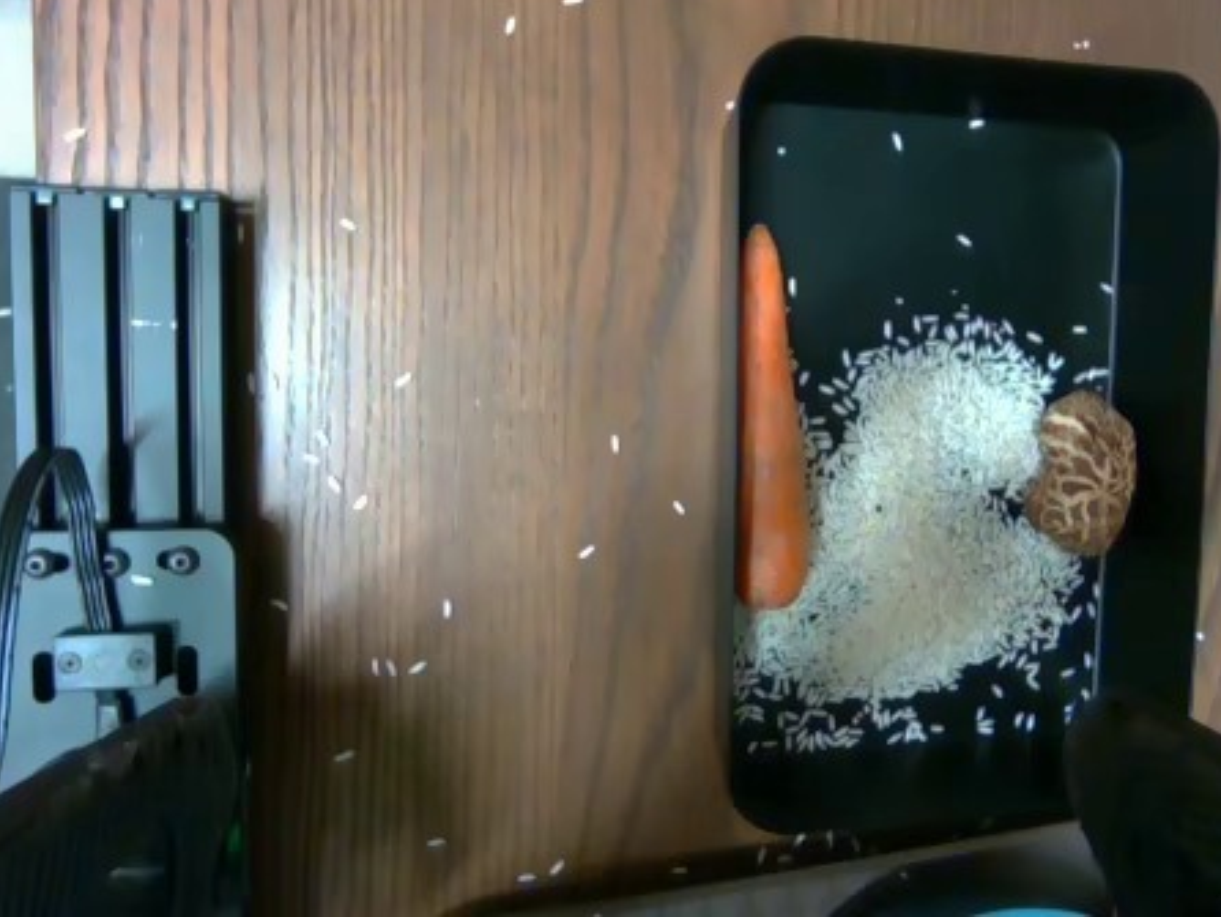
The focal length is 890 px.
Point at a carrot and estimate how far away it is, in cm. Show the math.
Position in the image: (770, 442)
Opposite edges: (772, 606), (776, 248)
Size in the image = √((776 − 772)² + (606 − 248)²) = 358 px
Actual size ≈ 12.7 cm
Depth = focal length × actual size / size in the image = 890 × 12.7 / 358 = 31.6 cm
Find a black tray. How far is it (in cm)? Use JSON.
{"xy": [1074, 182], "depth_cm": 35.4}
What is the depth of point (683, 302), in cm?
32.6
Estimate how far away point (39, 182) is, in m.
0.28
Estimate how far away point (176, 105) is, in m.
0.28
